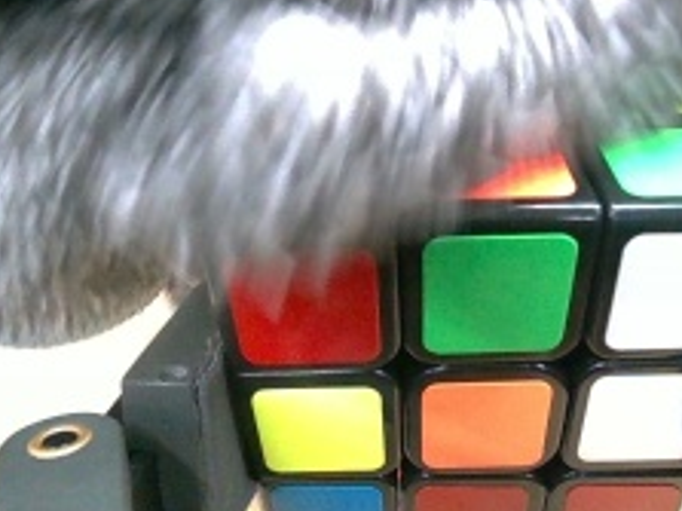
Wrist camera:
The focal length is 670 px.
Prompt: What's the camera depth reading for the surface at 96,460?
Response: 0.065 m

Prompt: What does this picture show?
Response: It is a close-up of a colourful puzzle cube partly covered by something grey and furry, with dark grey gripper parts at the lower left.

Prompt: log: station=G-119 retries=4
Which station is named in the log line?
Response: G-119

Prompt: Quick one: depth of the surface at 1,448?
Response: 0.067 m

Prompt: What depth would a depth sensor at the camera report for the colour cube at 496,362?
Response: 0.076 m

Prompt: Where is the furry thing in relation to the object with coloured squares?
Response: The furry thing is in front of the top part of the object with coloured squares.

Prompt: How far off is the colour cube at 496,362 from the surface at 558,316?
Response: 0.010 m

